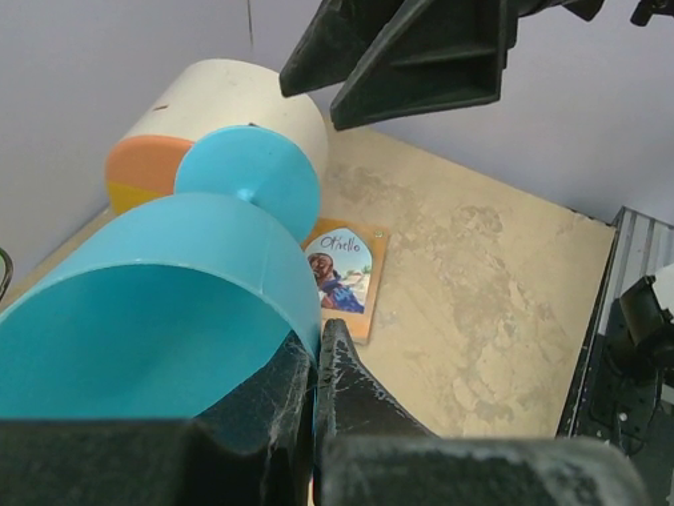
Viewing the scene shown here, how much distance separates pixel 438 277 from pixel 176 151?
0.406 metres

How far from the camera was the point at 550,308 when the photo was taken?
729 mm

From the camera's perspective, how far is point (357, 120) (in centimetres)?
23.3

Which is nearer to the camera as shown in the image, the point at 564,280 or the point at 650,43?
the point at 650,43

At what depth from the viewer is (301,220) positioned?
27.5 centimetres

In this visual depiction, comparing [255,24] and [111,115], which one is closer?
[111,115]

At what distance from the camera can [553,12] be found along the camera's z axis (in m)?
0.695

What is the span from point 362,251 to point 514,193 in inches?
11.86

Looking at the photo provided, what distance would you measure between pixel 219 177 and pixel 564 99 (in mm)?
677

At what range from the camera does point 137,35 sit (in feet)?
2.452

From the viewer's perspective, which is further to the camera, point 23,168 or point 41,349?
point 23,168

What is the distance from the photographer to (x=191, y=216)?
143 millimetres

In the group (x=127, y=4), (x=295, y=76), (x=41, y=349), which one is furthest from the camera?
(x=127, y=4)

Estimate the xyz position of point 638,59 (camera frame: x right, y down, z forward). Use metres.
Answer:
(0.410, -0.263, 0.682)

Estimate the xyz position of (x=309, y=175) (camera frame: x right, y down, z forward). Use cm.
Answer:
(-1.4, -4.0, 26.7)

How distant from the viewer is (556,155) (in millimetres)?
839

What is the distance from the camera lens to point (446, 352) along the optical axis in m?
0.677

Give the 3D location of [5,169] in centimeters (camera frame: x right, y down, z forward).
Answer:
(-41.1, -10.4, 64.7)

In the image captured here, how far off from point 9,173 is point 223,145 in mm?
532

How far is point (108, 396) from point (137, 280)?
3.9 cm

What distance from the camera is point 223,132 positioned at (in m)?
0.256

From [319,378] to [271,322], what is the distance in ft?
0.276

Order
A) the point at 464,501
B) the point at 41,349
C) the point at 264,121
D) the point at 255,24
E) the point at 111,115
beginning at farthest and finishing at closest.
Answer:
the point at 255,24, the point at 111,115, the point at 264,121, the point at 41,349, the point at 464,501
